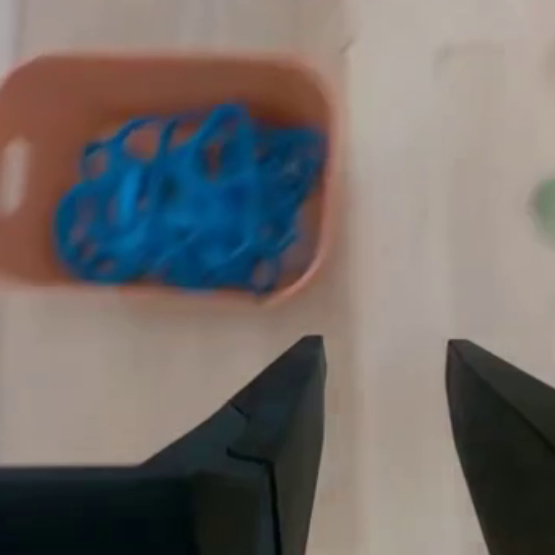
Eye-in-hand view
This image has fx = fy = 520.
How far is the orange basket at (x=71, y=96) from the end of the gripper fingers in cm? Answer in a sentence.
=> From the end effector fingertips to the orange basket it is 21.7 cm.
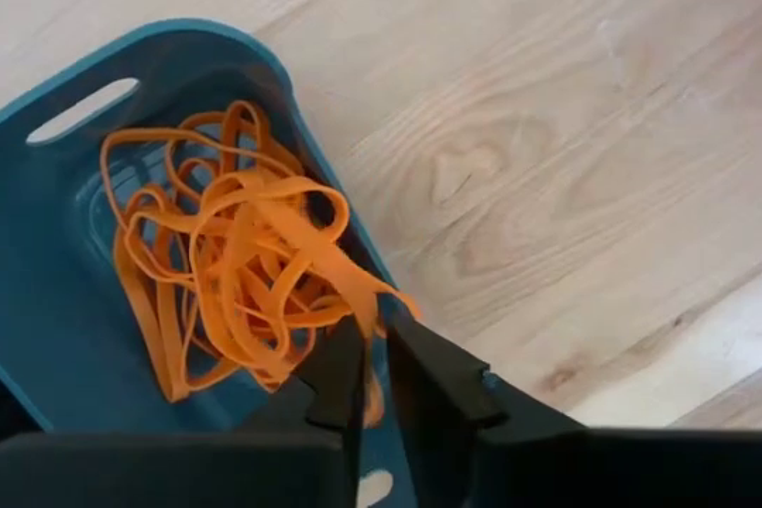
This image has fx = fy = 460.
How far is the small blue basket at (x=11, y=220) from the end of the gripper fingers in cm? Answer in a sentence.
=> From the end effector fingertips to the small blue basket it is 11.2 cm.
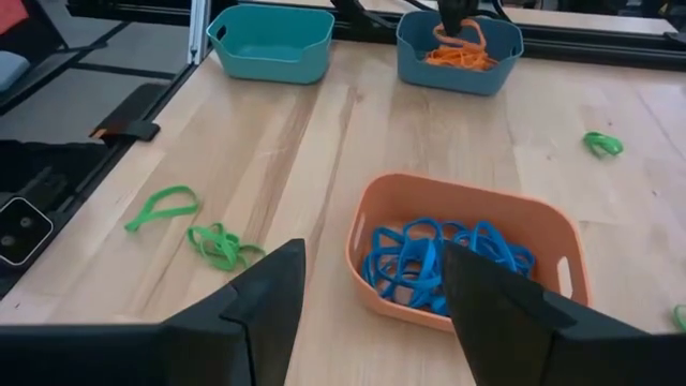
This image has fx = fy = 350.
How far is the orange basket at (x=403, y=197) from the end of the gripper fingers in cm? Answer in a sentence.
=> From the end effector fingertips to the orange basket at (x=403, y=197) it is 18.5 cm.
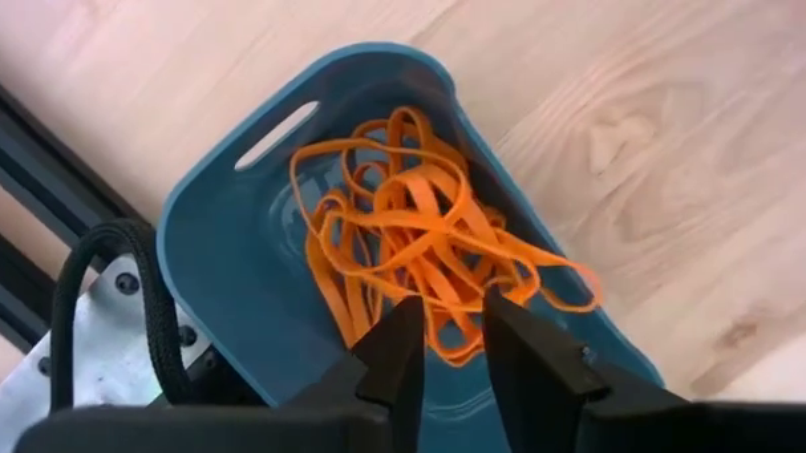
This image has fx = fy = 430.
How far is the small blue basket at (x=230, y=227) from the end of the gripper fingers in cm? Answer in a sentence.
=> From the end effector fingertips to the small blue basket it is 9.0 cm.
